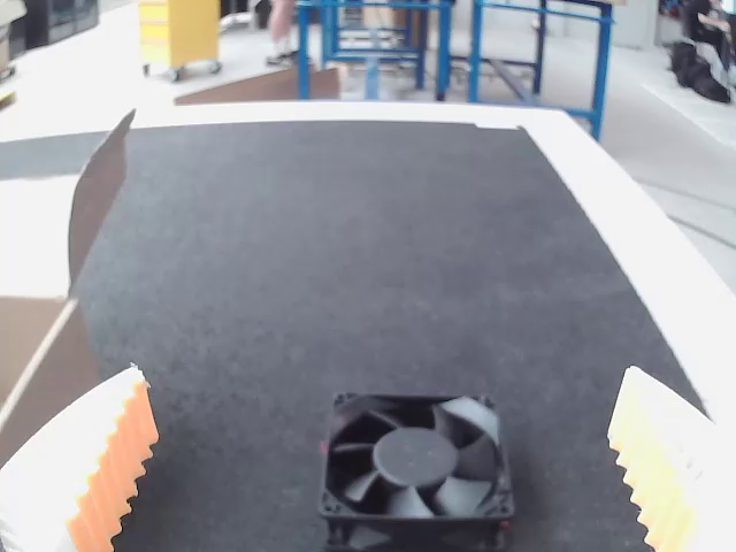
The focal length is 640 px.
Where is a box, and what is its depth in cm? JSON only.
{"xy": [52, 217], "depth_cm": 37.8}
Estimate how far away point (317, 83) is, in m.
3.18
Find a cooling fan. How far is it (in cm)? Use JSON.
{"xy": [418, 480], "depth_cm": 29.8}
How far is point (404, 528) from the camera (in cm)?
27.9
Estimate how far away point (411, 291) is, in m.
0.51
